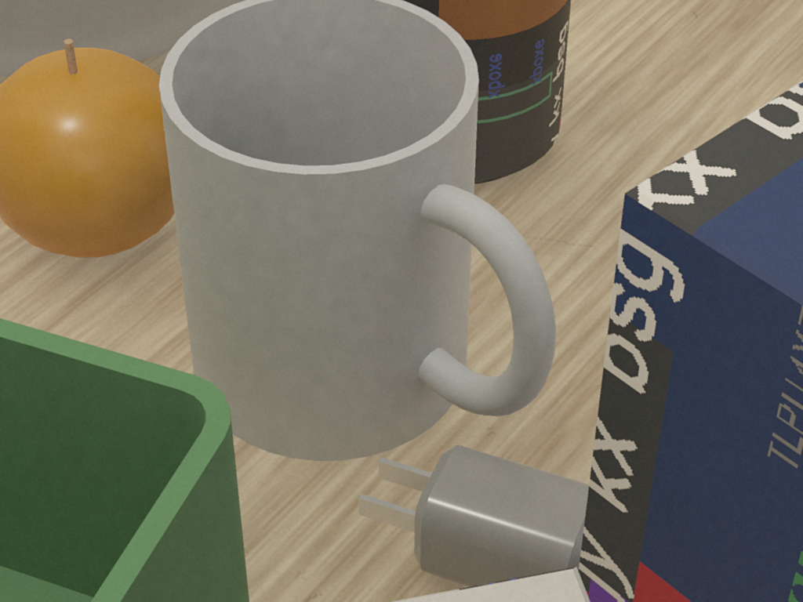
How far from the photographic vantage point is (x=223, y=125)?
43.0 cm

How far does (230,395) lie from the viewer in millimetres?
426

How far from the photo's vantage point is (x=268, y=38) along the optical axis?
0.42 m

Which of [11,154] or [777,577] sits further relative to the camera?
[11,154]

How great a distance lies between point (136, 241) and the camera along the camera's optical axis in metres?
0.47

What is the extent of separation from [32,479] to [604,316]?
177 millimetres

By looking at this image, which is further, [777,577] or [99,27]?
[99,27]

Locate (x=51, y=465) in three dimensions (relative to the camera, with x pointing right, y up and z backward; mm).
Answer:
(-77, -36, -364)

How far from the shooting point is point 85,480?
363 millimetres

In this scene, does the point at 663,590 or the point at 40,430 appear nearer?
the point at 663,590

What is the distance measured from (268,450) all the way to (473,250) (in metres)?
0.10

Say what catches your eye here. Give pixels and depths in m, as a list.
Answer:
- plug (485, 516): 0.382 m

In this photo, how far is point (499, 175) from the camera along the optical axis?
0.51 m

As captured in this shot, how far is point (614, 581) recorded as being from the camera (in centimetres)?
26.3

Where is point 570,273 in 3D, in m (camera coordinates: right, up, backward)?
(0.050, 0.008, -0.484)

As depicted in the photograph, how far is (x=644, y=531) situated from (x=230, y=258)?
0.17 meters

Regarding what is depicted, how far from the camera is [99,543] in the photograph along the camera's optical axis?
1.239 feet

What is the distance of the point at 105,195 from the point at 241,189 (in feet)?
0.30
